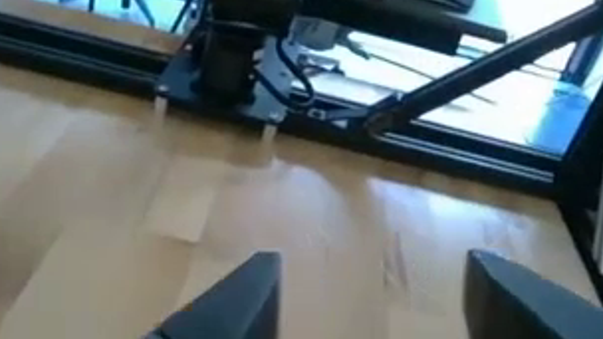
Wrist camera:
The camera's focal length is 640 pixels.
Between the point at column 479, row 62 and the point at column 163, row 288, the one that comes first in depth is the point at column 163, row 288.
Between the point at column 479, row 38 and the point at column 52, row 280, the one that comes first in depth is the point at column 52, row 280.
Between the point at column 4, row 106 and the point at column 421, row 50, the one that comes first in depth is the point at column 4, row 106.
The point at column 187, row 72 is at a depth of 65 centimeters.
